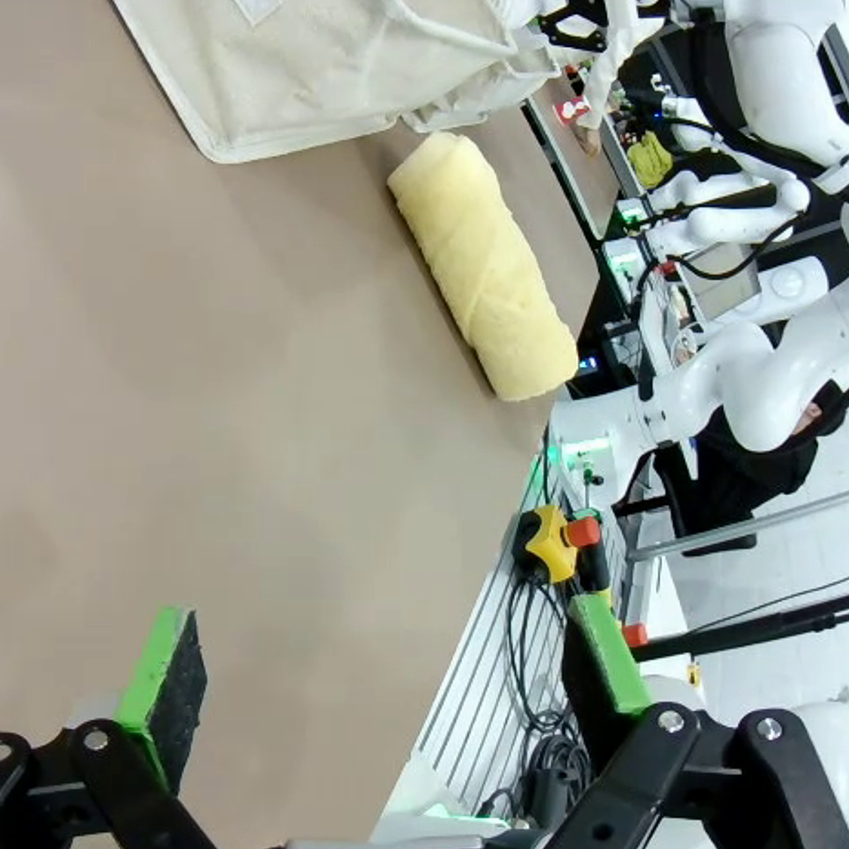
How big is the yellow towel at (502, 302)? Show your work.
Actual size ≈ 21.8 cm
Opposite edges: (423, 143), (547, 392)
Size in the image = √((547 − 423)² + (392 − 143)²) = 278 px
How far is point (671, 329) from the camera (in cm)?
236.6
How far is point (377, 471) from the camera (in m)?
0.385
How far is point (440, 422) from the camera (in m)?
0.461
